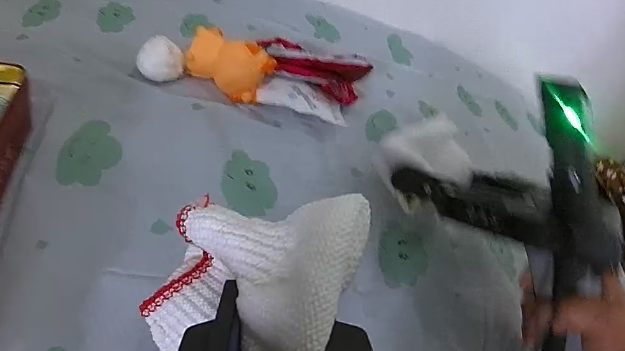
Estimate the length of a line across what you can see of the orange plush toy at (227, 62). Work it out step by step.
Physical size ~ 4.3 cm
Edges: (215, 83), (240, 41)
Apparent size = sqrt((240 - 215)**2 + (83 - 41)**2) = 49 px
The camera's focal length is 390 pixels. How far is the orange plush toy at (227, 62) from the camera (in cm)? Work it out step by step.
Distance = focal length * physical size / apparent size = 390 * 4.3 / 49 = 34.2 cm
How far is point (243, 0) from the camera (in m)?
0.475
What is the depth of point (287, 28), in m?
0.459
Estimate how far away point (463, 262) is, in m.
0.283
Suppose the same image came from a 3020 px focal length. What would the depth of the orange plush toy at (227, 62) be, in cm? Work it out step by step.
Distance = focal length * physical size / apparent size = 3020 * 4.3 / 49 = 265.0 cm
